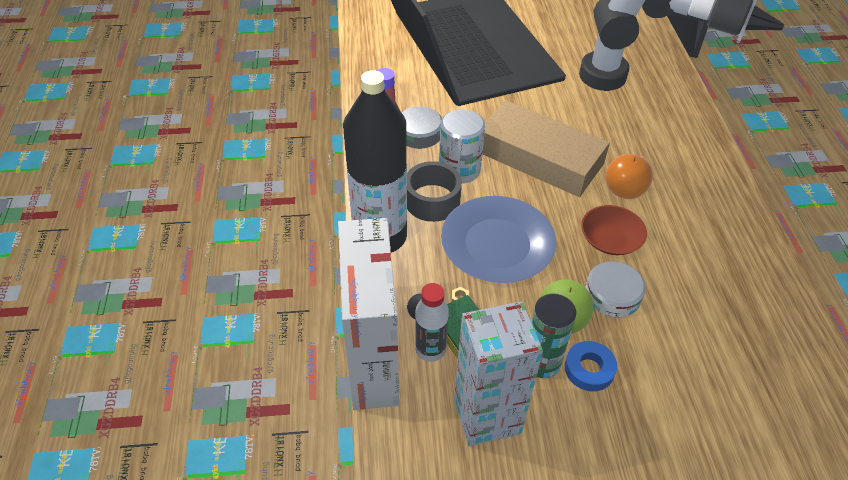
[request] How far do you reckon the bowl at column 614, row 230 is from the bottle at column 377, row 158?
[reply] I get 43.3 centimetres.
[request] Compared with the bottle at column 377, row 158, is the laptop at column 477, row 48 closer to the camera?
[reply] No.
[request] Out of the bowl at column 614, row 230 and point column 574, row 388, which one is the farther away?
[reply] Looks like the bowl at column 614, row 230.
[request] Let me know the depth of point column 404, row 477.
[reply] The camera is 93.2 centimetres from point column 404, row 477.
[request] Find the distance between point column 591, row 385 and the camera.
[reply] I'd estimate 100.3 centimetres.
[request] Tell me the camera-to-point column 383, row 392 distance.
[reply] About 96.3 centimetres.
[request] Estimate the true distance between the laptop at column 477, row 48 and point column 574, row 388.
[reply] Around 78.3 centimetres, point to point.
